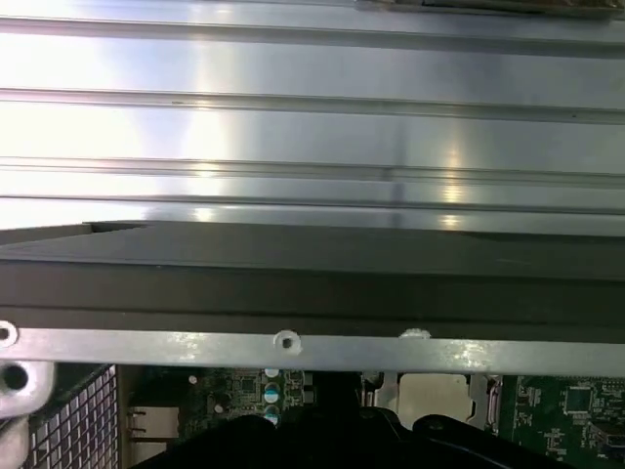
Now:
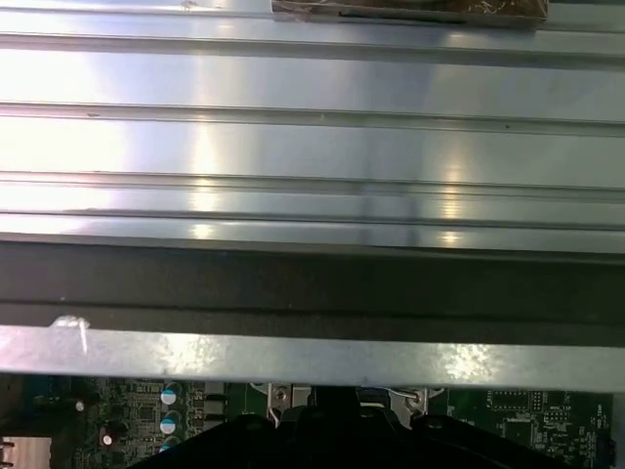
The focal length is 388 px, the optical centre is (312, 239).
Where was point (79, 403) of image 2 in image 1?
[192, 376]
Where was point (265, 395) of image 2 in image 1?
hidden
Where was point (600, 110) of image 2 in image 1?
out of view
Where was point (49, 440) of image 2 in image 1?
[176, 409]
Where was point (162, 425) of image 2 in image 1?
[265, 395]
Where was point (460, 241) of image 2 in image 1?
[526, 225]
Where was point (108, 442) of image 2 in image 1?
[220, 410]
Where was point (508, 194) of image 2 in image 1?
[572, 181]
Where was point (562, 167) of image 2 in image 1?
[624, 155]
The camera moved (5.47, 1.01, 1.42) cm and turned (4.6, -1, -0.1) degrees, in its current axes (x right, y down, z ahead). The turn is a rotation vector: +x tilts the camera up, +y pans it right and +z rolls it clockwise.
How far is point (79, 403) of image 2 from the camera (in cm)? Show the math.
Same point in image 1: (192, 376)
Lens distortion: small
Corrected for the turn = (192, 376) rotated by (-4.6, 1, 0.1) degrees = (195, 411)
Shift in x = 195 - 79 = 116 px
Pixels from centre = 195 - 312 = -117 px
Depth = (focal length * move right - pixels from centre * move ahead) / shift = (388 * 5.47 - (-117) * 1.42) / 116 = (2122.36 - (-166.14)) / 116 = 2288.5 / 116 = 19.7 cm
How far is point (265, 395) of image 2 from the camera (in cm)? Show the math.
Same point in image 1: hidden, so can't triangulate
Depth by eye ~ 20.6 cm
